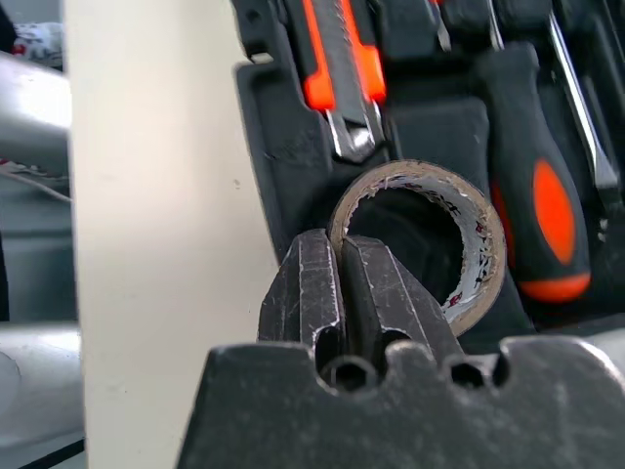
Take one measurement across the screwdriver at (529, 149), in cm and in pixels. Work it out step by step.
True size ≈ 2.3 cm
Opposite edges: (490, 160), (554, 143)
Size in pixels = √((554 - 490)² + (160 - 143)²) = 66 px
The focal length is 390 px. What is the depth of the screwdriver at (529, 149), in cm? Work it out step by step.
Depth = focal length · true size / size in pixels = 390 · 2.3 / 66 = 13.6 cm
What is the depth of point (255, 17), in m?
0.139
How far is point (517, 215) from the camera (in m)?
0.131
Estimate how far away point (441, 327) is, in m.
0.063
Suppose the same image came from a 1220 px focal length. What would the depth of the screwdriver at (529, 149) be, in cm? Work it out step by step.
Depth = focal length · true size / size in pixels = 1220 · 2.3 / 66 = 42.5 cm
